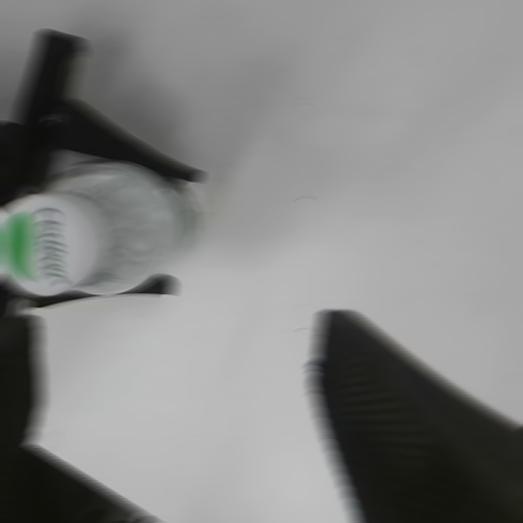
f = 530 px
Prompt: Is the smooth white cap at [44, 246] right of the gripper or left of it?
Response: Left

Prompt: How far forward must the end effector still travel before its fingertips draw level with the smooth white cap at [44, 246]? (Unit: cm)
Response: 4.5 cm

